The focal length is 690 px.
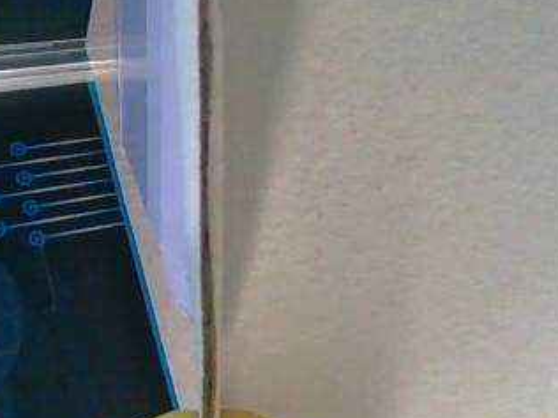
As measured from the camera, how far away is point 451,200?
0.116m

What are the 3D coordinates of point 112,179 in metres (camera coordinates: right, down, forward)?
(-0.193, -0.035, 0.784)

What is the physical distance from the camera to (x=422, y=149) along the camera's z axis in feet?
0.367

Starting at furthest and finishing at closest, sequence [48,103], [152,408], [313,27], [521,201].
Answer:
[48,103] → [152,408] → [521,201] → [313,27]

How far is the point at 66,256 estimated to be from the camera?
73.0cm

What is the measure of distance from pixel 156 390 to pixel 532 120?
25.61 inches

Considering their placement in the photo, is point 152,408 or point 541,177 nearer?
point 541,177

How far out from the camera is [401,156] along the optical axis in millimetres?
111

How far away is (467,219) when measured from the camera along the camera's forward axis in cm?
11.8

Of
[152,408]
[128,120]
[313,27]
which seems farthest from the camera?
[152,408]

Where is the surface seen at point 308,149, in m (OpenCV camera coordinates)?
(0.004, -0.009, 0.106)

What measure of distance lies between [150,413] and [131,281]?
14.1cm

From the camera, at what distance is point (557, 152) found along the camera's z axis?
0.121m

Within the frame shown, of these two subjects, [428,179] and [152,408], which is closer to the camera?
[428,179]

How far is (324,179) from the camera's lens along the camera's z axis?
0.108 metres

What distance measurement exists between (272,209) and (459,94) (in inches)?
1.37

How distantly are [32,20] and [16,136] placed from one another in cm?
13.2

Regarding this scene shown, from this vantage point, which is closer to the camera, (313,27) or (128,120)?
(313,27)

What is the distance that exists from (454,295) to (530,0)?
4.9 centimetres

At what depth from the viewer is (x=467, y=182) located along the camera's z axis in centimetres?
11.6

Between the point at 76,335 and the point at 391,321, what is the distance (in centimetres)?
63.7

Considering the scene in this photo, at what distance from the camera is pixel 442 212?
0.116 meters

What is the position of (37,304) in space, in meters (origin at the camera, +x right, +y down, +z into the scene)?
(-0.251, 0.100, 0.700)
